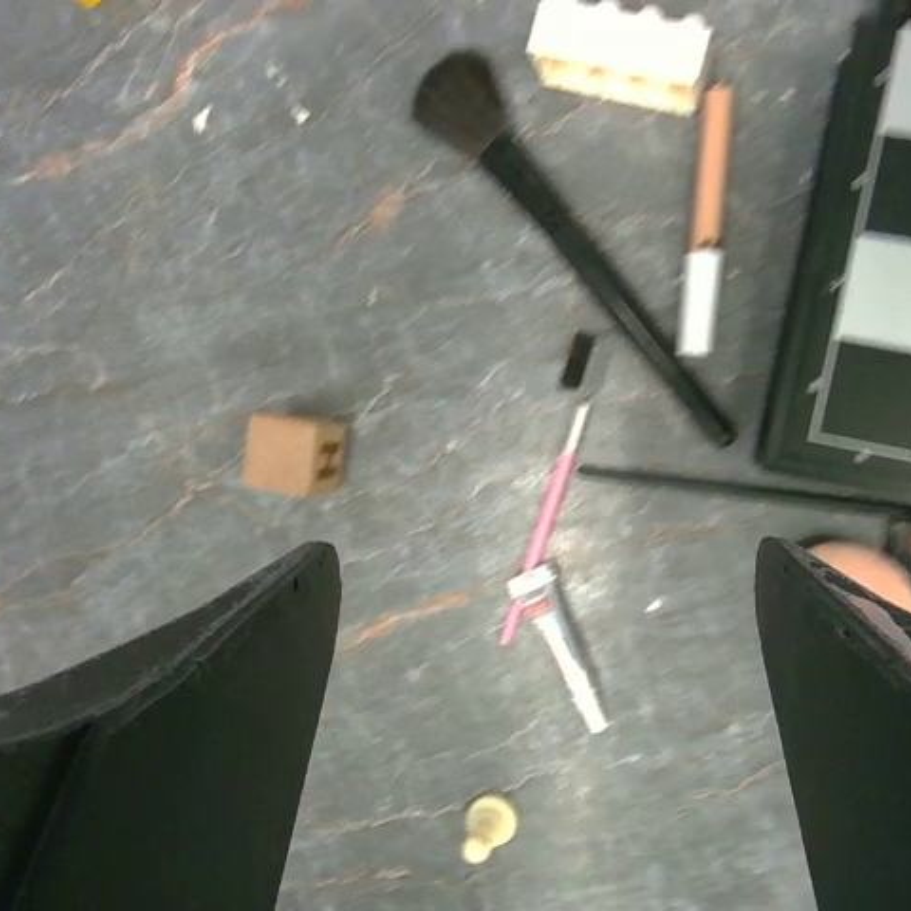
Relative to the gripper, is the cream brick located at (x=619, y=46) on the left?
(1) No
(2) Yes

1

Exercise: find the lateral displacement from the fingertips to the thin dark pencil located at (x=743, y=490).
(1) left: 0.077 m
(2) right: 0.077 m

2

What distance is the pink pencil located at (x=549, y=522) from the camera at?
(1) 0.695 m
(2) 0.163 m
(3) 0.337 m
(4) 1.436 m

3

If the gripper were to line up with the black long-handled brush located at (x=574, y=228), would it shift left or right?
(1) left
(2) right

2

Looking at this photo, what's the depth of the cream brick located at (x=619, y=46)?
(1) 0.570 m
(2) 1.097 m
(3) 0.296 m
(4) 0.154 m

3

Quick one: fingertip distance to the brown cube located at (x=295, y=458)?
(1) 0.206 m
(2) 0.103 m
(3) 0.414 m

1

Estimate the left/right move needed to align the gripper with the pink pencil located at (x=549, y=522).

Right: 0.001 m

